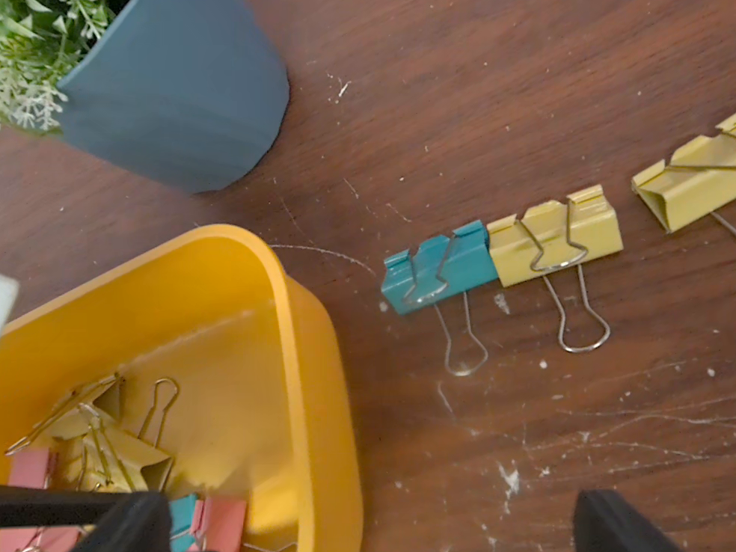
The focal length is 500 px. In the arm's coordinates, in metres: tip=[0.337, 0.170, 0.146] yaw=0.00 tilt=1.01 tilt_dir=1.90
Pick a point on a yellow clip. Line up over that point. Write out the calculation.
Yellow clip: at (556, 237)
Spot straight below the gripper: (503, 517)
Gap right in the image: about 0.038 m
Gap up in the image: about 0.097 m
Image right, in the arm's axes = (cos(yaw), sin(yaw)) = (cos(0.00), sin(0.00)) = (1.000, 0.000)
Image up, in the arm's axes = (-sin(yaw), cos(yaw)) = (0.000, 1.000)
Move = gap right * image right + gap up * image up = 0.038 * (1.000, 0.000) + 0.097 * (0.000, 1.000) = (0.038, 0.097) m
Target = tip + move = (0.337, 0.170) + (0.038, 0.097) = (0.375, 0.267) m
Distance to move = sqrt(0.038^2 + 0.097^2) = 0.104 m
Lined up before moving (within 0.02 m)? 0.104 >= 0.02, so no
